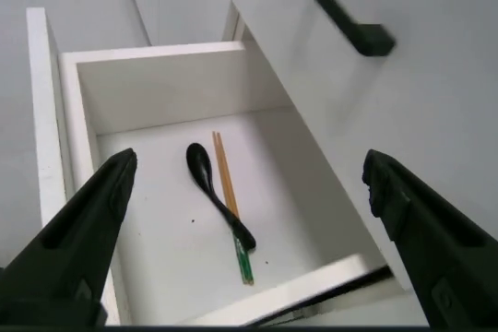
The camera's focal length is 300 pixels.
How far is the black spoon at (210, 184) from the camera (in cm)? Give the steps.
Actual size ≈ 16.9 cm
Edge pixels: (189, 146), (246, 250)
Size in the image = √((246 − 189)² + (250 − 146)²) = 119 px
Distance = focal length × actual size / size in the image = 300 × 16.9 / 119 = 42.6 cm
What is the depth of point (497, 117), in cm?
14.7
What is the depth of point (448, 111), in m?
0.168
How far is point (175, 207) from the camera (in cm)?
41.3
